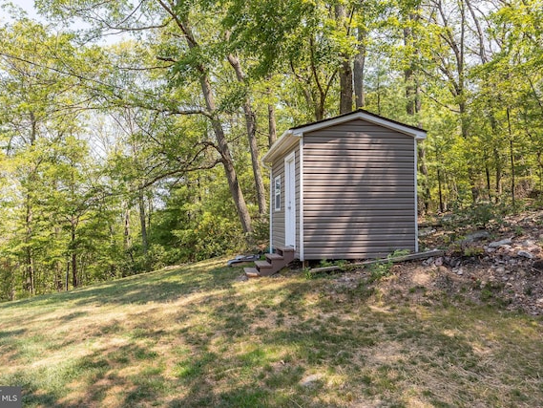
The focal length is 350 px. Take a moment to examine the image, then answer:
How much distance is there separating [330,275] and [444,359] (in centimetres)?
315

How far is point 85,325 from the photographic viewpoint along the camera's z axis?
549cm

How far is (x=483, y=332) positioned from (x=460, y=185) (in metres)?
10.9

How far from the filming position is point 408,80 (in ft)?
45.4

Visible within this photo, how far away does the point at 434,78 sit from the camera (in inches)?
535

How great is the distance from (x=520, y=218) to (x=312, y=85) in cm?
633

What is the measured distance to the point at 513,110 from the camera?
31.7 feet

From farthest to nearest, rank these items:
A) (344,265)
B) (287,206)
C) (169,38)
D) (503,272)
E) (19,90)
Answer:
(169,38) → (19,90) → (287,206) → (344,265) → (503,272)

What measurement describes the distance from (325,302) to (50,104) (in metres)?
10.4

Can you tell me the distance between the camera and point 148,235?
20.0 metres

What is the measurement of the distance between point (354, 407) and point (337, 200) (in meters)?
4.73

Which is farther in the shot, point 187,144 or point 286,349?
point 187,144

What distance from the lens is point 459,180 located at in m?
14.0

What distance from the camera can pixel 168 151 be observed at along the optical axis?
11.6 metres

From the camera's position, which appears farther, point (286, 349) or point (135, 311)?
point (135, 311)

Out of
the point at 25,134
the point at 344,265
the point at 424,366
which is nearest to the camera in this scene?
the point at 424,366

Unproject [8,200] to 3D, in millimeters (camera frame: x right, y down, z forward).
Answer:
(-12995, -190, 16857)

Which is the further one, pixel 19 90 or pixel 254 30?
pixel 19 90

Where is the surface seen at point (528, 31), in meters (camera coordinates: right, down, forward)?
(6.85, -4.61, 9.58)

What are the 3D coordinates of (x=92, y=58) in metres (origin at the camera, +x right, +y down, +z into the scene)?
(-5.67, -4.58, 10.89)

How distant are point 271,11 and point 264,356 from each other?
7.56m

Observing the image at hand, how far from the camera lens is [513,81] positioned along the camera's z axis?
30.0 ft

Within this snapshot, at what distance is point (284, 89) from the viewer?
12951 millimetres
